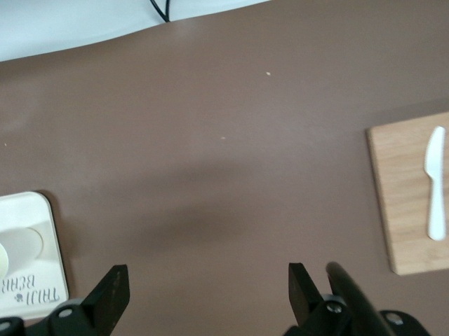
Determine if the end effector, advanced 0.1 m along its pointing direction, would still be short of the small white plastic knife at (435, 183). yep
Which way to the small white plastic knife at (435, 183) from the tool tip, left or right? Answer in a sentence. The lateral correction needed for the small white plastic knife at (435, 183) is to the right.
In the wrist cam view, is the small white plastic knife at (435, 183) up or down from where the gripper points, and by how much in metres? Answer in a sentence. In the wrist camera image, the vertical offset of the small white plastic knife at (435, 183) from the gripper's pointing line is 0.009 m up.
